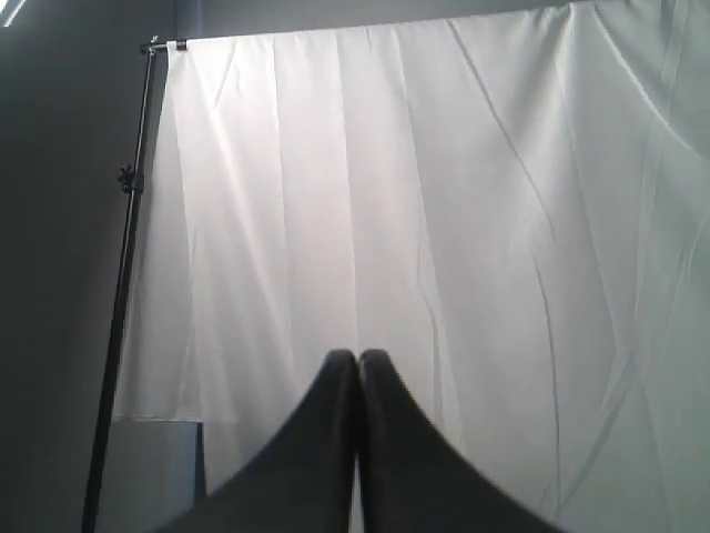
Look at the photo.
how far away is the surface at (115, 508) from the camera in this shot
around 0.960m
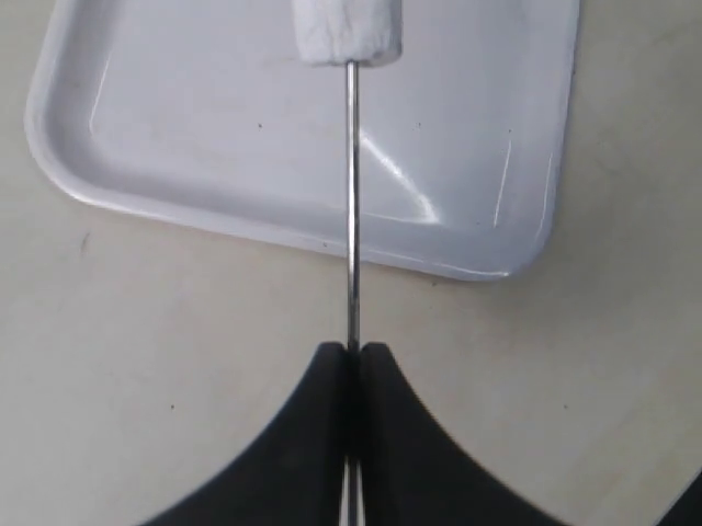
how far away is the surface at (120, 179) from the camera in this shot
around 0.190m
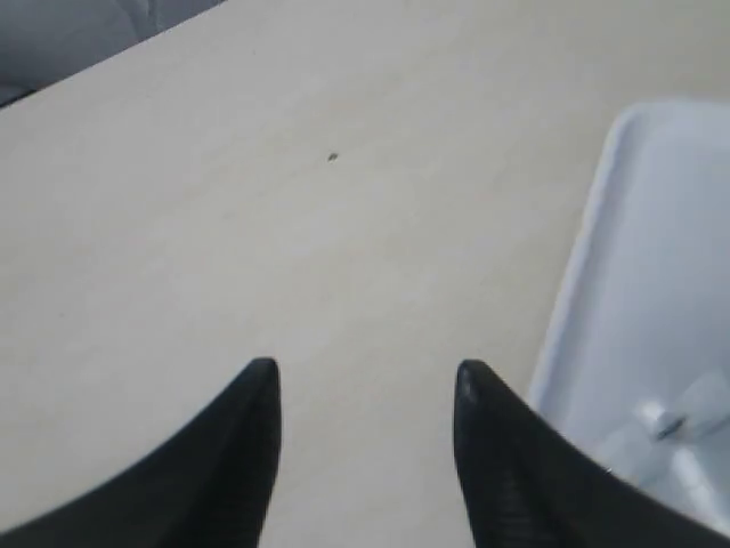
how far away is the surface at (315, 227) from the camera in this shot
around 0.330m
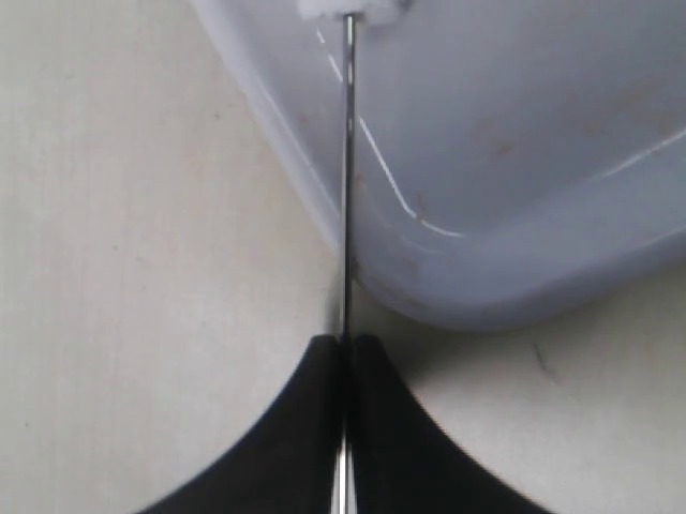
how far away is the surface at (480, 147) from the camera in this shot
around 0.105m
